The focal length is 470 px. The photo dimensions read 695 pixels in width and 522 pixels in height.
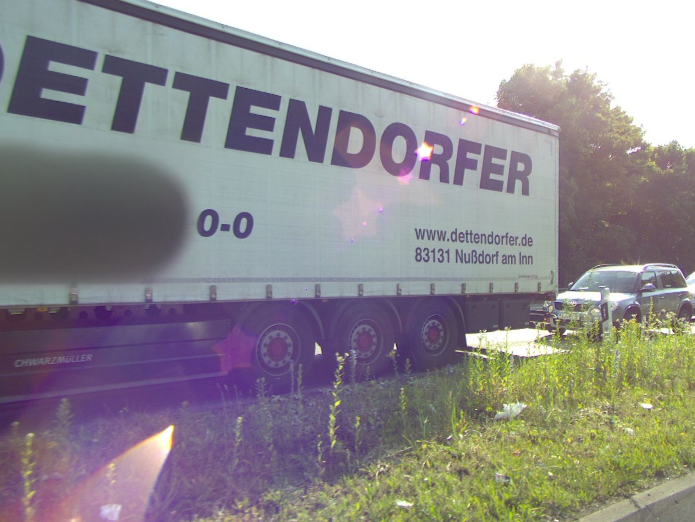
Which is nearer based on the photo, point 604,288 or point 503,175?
point 604,288

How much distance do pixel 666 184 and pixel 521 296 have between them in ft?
129

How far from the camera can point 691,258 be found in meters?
50.6

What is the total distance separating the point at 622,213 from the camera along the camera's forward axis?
138ft

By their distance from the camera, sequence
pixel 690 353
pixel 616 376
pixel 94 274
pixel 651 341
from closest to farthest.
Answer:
1. pixel 94 274
2. pixel 616 376
3. pixel 690 353
4. pixel 651 341

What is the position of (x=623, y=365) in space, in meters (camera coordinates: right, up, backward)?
(3.52, -1.29, -6.16)

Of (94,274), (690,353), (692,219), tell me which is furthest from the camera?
(692,219)

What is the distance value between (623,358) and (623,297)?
4.64 metres

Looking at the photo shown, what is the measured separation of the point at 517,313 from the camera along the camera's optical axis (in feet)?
26.8

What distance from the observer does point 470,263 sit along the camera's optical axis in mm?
7376

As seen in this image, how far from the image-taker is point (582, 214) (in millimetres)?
37638

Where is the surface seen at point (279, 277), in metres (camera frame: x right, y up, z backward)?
(-0.80, -0.18, -5.38)

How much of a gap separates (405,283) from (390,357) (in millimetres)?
1375

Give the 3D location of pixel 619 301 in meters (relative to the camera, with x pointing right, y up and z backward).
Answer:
(5.63, -0.81, -10.01)

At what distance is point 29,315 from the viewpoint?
5350mm

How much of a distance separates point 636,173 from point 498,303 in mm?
37627

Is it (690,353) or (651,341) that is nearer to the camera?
(690,353)

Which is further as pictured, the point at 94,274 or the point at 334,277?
the point at 334,277

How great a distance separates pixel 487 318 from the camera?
764 cm

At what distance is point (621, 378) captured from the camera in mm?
5806

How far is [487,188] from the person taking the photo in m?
7.61

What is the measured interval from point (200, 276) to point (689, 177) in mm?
46331

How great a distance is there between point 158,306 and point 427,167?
426 cm
